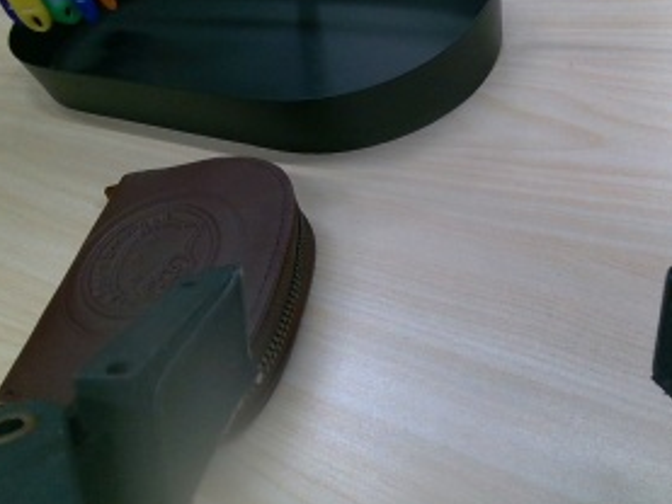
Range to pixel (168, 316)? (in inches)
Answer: 3.3 inches
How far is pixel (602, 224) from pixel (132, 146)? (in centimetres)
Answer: 22.5 centimetres
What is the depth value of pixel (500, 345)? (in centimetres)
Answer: 15.9 centimetres
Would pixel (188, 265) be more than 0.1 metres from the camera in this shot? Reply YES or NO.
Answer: YES
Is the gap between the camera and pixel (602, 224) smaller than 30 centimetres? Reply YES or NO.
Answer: YES
